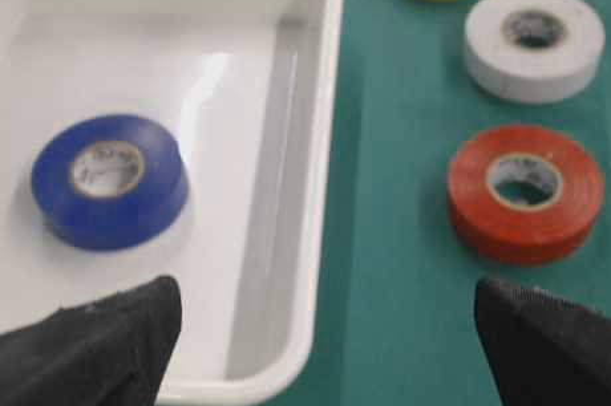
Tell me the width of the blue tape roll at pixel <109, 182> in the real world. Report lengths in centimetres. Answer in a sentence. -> To grasp the blue tape roll at pixel <109, 182>, the gripper must open about 7.2 cm.
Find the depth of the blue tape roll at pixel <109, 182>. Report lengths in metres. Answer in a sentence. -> From where the picture was taken, the blue tape roll at pixel <109, 182> is about 0.432 m away.
